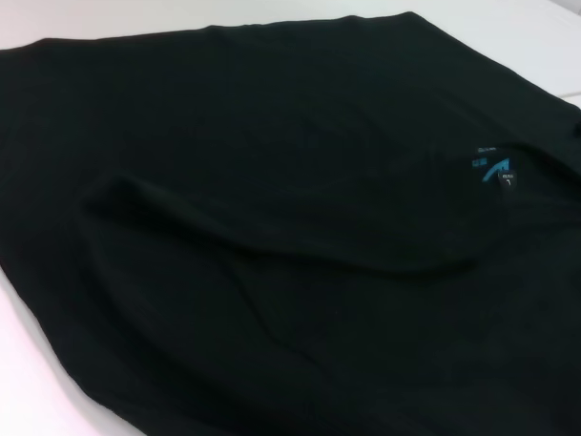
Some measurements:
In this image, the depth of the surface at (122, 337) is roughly 23.9 cm.
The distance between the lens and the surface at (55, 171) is 31.3 cm.
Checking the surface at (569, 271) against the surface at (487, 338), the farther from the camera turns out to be the surface at (569, 271).
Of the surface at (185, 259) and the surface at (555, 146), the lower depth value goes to the surface at (185, 259).
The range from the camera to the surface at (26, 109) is 35.3 cm.
